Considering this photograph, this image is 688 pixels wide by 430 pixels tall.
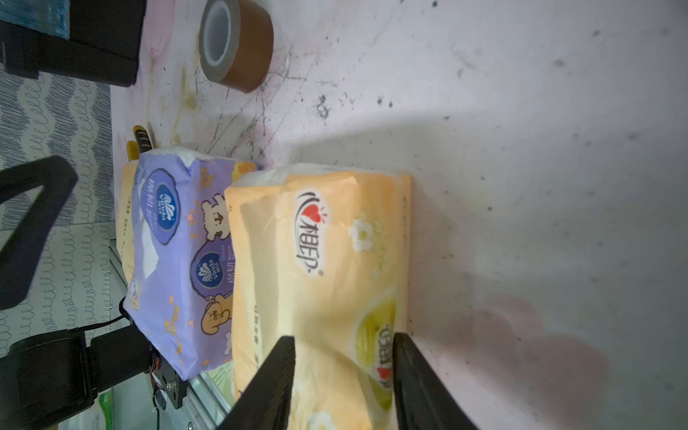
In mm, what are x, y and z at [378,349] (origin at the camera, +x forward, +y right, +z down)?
(84, 13, 45)

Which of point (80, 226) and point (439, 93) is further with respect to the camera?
point (80, 226)

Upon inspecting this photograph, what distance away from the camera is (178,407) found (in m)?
0.304

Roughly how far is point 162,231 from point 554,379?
20.9cm

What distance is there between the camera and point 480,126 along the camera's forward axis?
0.097 metres

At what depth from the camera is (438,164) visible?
108 mm

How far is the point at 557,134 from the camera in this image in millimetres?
84

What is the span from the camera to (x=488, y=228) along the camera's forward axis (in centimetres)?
9.8

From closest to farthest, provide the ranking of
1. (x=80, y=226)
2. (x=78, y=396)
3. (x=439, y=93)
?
(x=439, y=93) → (x=78, y=396) → (x=80, y=226)

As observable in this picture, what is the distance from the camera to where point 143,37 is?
32.2cm

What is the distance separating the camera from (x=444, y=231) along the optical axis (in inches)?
4.27

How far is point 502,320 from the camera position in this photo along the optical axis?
0.097 metres

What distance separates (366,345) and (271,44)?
181mm

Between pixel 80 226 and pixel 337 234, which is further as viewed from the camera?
pixel 80 226

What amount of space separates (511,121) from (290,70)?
0.132 metres

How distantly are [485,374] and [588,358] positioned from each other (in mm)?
35

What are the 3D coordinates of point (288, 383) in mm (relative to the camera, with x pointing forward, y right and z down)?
(84, -18, 57)

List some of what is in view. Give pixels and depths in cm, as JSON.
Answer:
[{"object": "pale orange pack", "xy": [320, 268], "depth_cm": 8.6}]
